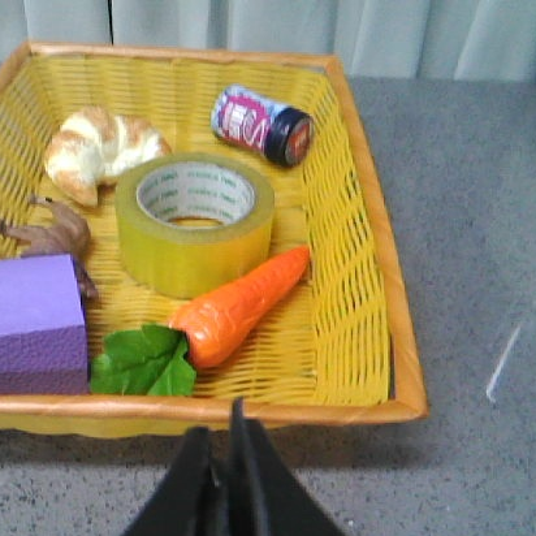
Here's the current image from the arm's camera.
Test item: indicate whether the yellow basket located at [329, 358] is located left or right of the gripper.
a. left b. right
b
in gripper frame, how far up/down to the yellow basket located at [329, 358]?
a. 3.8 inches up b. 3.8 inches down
b
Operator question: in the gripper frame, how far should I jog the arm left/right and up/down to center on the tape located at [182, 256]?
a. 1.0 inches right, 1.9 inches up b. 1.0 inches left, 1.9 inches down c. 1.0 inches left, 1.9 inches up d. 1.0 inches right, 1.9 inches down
b
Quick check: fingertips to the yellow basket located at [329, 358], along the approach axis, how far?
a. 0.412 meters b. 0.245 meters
b
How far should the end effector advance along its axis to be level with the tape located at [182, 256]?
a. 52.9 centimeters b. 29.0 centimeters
b
